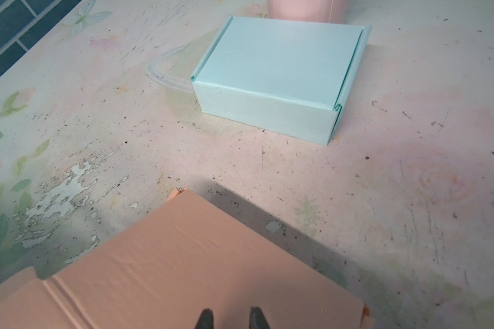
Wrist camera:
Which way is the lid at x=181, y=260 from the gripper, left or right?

left

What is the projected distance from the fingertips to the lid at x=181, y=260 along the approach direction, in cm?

3.6 centimetres

